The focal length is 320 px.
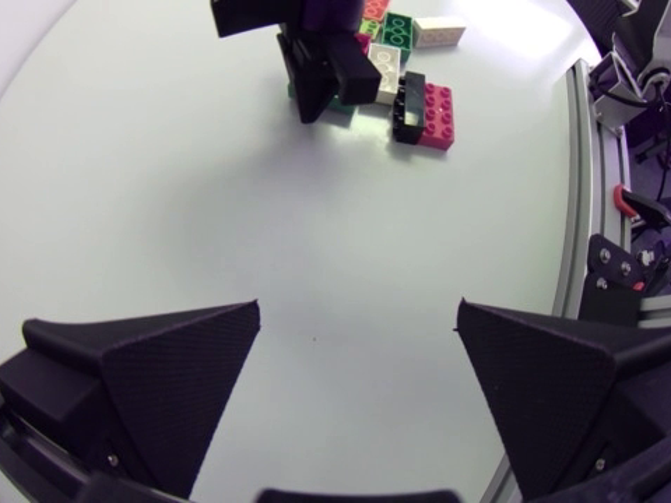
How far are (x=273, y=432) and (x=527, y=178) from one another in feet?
1.096

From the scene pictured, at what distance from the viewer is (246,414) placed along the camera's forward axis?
8.85 inches

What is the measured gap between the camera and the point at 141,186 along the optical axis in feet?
0.822

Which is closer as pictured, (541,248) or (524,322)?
(524,322)

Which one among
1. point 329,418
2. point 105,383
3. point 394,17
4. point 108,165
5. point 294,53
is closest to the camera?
point 105,383

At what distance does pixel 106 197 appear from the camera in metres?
0.247

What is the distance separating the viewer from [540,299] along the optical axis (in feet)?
0.834

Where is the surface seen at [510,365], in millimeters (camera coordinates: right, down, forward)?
(48, 32, 74)

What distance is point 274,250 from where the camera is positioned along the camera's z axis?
0.815 ft

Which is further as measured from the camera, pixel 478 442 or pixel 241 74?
pixel 241 74

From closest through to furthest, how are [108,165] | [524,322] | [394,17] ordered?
1. [524,322]
2. [108,165]
3. [394,17]

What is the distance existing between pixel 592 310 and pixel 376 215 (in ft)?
0.680

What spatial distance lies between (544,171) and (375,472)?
0.338m

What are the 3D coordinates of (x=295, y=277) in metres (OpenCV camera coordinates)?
(-0.031, 0.020, 0.246)

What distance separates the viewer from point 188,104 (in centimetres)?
26.7

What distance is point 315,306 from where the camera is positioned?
9.57 inches

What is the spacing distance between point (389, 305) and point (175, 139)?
24.4 centimetres

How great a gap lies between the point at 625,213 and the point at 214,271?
0.409 m

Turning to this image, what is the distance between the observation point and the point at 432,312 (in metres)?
0.247

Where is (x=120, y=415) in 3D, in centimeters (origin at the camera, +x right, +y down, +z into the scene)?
(-4.1, 3.2, 4.4)

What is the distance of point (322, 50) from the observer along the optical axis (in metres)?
0.167

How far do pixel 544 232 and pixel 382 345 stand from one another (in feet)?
0.639
